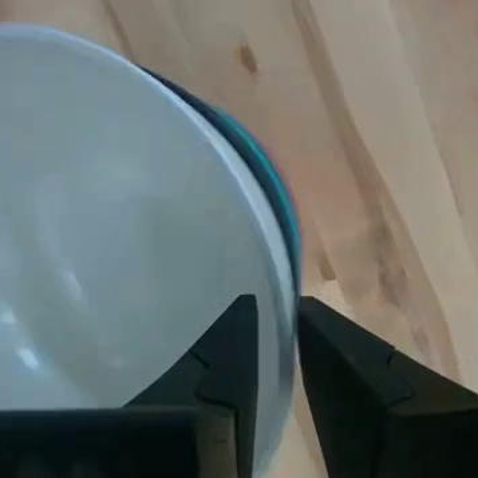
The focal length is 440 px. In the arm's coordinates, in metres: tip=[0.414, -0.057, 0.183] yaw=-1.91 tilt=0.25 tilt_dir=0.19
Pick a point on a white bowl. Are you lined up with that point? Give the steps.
White bowl: at (48, 229)
Spot straight below the gripper: (297, 226)
Error right in the picture ≈ -0.084 m
Error up in the picture ≈ 0.015 m
Picture right, in the arm's axes = (cos(yaw), sin(yaw)) = (cos(-1.91), sin(-1.91)) = (-0.333, -0.943)
Picture up, in the arm's axes = (-sin(yaw), cos(yaw)) = (0.943, -0.333)
Move = error right · picture right + error up · picture up = -0.084 · (-0.333, -0.943) + 0.015 · (0.943, -0.333) = (0.042, 0.074) m
Goal = tip + move = (0.414, -0.057) + (0.042, 0.074) = (0.456, 0.017) m
Distance to move = √(0.042² + 0.074²) = 0.085 m
Lined up (within 0.02 m)? 0.085 ≥ 0.02, so no
